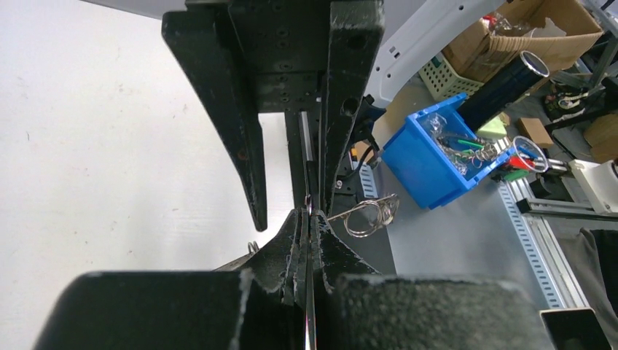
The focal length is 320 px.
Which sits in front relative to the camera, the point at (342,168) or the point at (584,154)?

point at (342,168)

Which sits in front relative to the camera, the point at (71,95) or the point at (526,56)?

point at (71,95)

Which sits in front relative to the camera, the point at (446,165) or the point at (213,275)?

point at (213,275)

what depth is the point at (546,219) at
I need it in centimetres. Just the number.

73.5

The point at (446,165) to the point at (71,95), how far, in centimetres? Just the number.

56.1

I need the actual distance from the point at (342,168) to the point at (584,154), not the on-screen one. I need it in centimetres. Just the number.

357.3

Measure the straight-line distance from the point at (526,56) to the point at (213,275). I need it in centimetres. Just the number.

74.9

